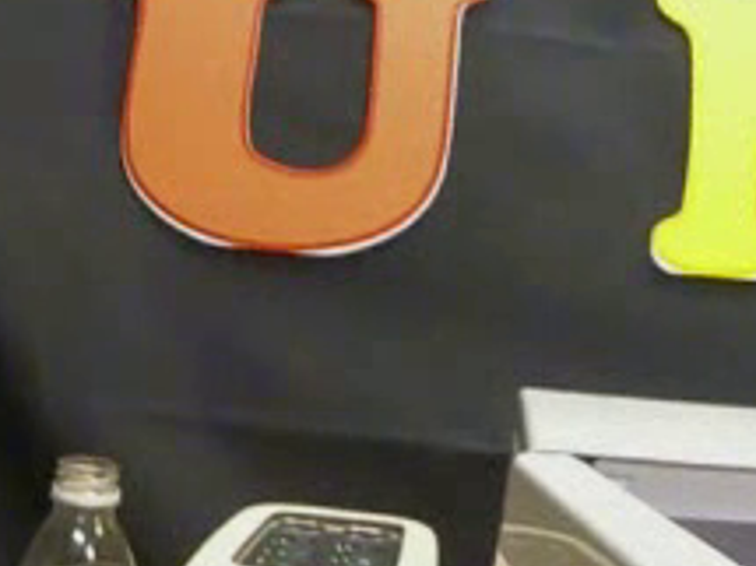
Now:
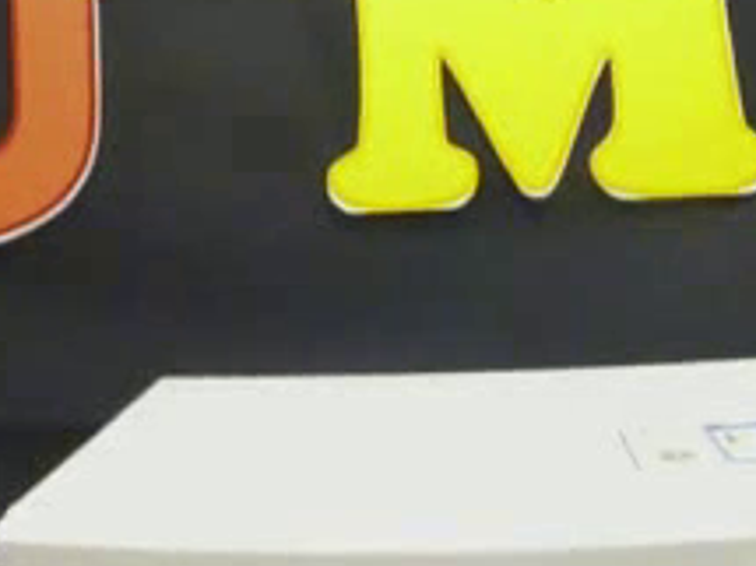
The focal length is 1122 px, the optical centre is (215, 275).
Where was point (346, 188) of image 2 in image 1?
[666, 249]
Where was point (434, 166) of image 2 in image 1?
[745, 240]
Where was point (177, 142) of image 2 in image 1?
[512, 185]
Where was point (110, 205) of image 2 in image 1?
[443, 235]
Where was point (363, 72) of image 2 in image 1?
[692, 145]
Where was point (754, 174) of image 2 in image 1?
out of view
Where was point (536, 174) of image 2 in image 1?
out of view
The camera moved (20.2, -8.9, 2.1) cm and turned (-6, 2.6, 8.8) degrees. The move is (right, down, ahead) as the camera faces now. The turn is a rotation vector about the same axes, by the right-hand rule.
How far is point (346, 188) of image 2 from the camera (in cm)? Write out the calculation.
Match in image 1: (666, 249)
Lens distortion: too large to triangulate
Estimated depth ≈ 81.1 cm
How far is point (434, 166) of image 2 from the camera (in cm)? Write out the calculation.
Match in image 1: (745, 240)
Lens distortion: too large to triangulate
Estimated depth ≈ 80.3 cm
